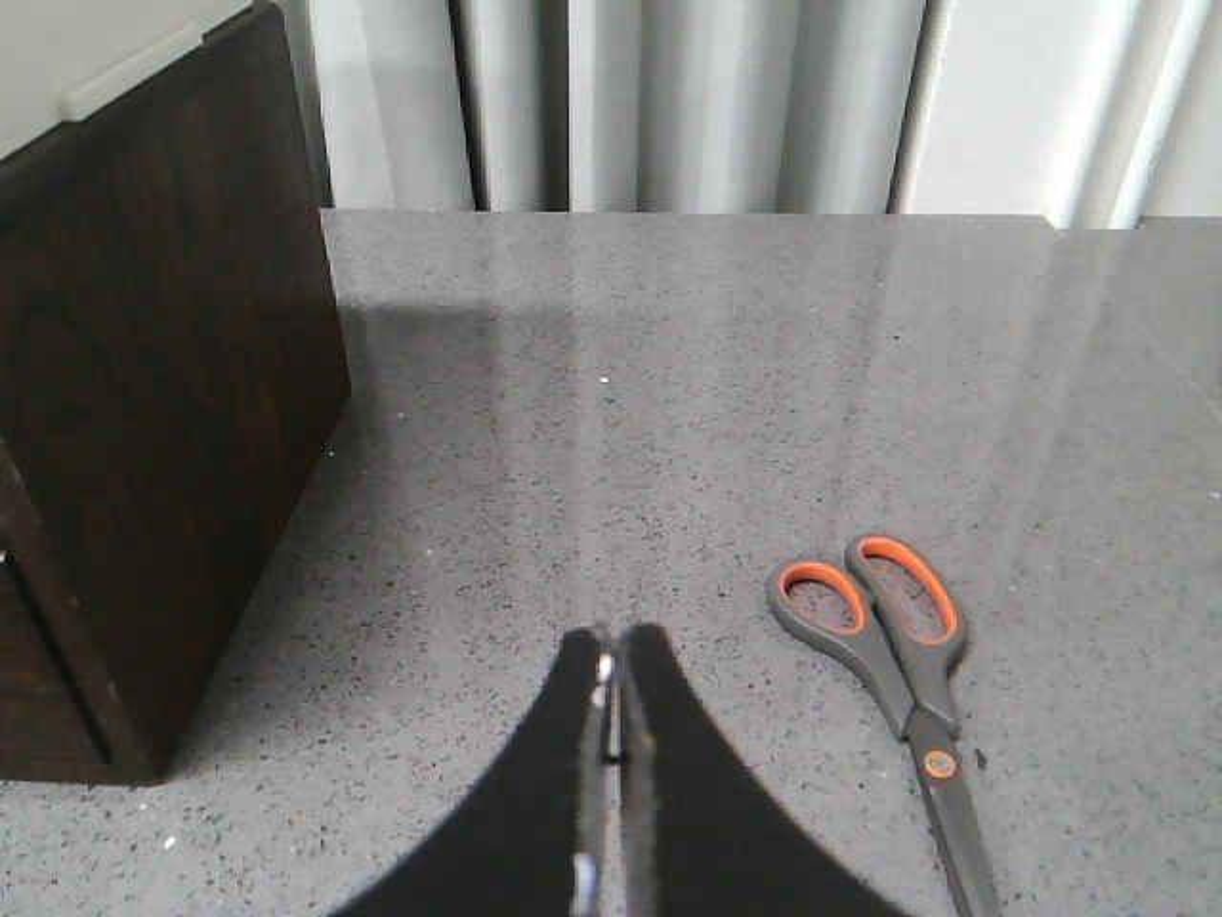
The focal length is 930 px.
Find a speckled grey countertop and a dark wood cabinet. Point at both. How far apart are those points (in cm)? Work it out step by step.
Speckled grey countertop: at (669, 419), depth ≈ 51.9 cm
Dark wood cabinet: at (153, 383), depth ≈ 31.6 cm
Gap in the image plane ≈ 18.4 cm
Depth gap = 51.9 − 31.6 = 20.3 cm
Distance = √(gap in the image plane² + depth gap²) = √(18.4² + 20.3²) = 27.4 cm
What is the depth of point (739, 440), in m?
0.51
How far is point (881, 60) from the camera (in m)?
0.68
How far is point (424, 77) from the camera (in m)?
0.68
